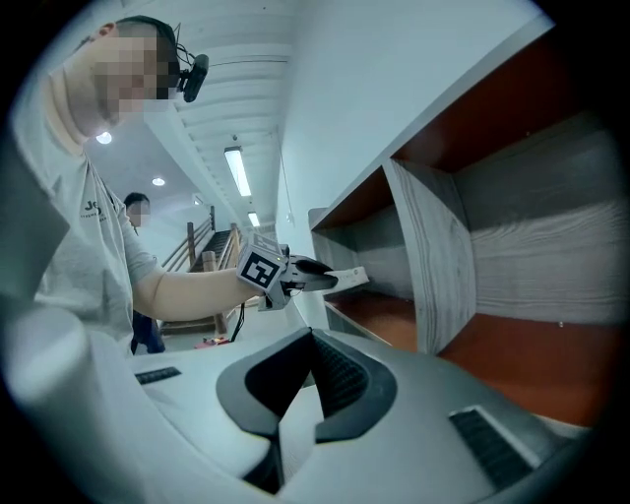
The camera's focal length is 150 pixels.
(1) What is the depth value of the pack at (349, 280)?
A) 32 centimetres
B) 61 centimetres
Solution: A) 32 centimetres
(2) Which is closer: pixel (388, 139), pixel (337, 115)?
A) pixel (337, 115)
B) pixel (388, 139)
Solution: B) pixel (388, 139)
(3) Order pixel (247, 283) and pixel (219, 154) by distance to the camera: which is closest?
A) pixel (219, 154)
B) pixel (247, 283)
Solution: B) pixel (247, 283)
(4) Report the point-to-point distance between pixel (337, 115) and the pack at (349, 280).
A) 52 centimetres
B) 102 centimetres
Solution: A) 52 centimetres
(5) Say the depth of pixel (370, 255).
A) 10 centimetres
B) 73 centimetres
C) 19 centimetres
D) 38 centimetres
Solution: D) 38 centimetres
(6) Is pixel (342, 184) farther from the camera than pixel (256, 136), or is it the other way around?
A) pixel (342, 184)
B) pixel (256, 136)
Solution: B) pixel (256, 136)
